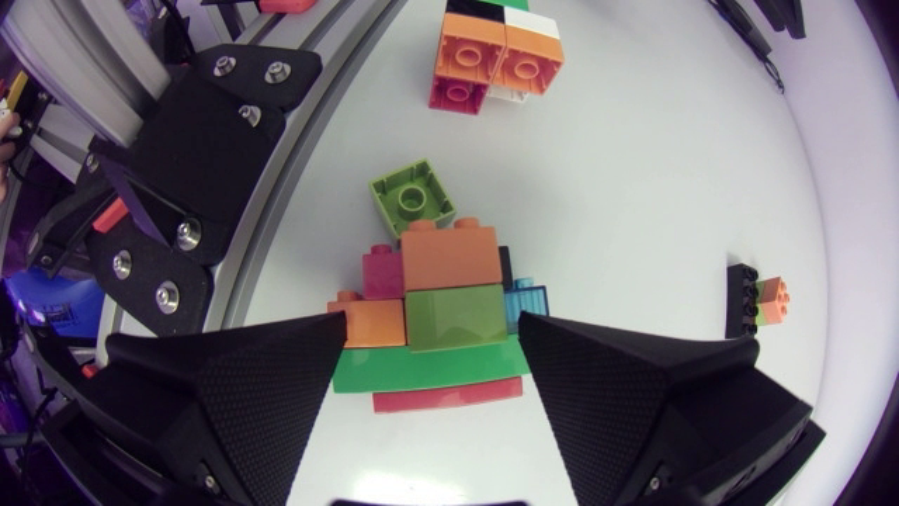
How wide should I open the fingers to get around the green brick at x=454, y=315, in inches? 0.7 inches wide.
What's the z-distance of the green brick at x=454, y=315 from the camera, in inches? Somewhere near 3.9 inches.
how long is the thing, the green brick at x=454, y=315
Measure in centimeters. It's about 3.2 centimeters long.
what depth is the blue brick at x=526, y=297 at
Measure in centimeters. Looks like 13.8 centimeters.
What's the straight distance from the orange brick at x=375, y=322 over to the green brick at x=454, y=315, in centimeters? Best guess: 3.6 centimeters.
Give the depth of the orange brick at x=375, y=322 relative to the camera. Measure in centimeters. 11.9 centimeters, roughly.
